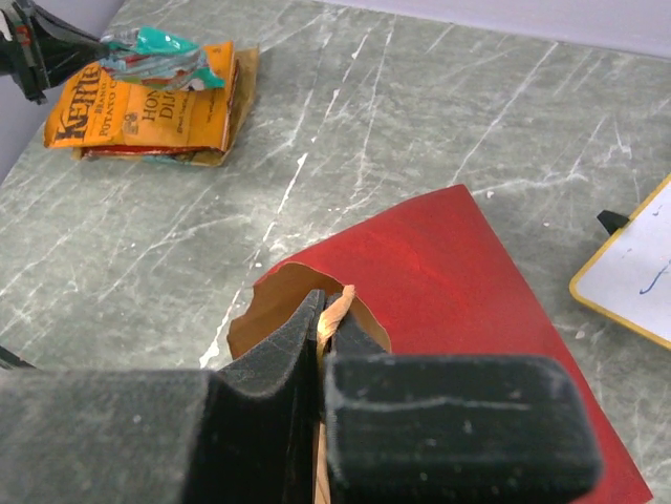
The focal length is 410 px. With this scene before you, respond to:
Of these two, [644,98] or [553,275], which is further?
[644,98]

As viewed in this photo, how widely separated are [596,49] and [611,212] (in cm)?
25.5

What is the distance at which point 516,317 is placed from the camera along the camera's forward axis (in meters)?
0.42

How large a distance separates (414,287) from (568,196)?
0.25 m

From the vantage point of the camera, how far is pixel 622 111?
0.52 meters

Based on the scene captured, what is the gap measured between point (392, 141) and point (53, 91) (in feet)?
2.12

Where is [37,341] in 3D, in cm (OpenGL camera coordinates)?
(-44.1, -13.4, -58.7)

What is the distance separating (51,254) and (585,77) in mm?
816

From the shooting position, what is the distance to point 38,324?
1.957ft

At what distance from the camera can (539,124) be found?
539 millimetres

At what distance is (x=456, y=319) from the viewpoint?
40.9 centimetres

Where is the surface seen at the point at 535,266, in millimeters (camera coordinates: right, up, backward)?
(226, -20, -484)

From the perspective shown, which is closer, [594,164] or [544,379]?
[544,379]

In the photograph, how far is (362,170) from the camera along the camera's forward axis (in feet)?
1.87

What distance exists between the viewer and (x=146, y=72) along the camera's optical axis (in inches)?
19.18

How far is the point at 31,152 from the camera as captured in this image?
0.71 meters

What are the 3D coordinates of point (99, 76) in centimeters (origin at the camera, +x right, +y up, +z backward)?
(-38.3, 27.1, -64.0)

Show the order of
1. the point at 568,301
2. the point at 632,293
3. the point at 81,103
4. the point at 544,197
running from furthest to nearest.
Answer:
the point at 81,103 > the point at 544,197 > the point at 568,301 > the point at 632,293

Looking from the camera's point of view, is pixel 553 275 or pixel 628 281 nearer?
pixel 628 281

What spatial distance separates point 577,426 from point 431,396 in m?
0.01

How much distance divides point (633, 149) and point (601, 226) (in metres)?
0.11

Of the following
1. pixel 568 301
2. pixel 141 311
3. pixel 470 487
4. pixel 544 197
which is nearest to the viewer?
pixel 470 487

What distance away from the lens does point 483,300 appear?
418 mm
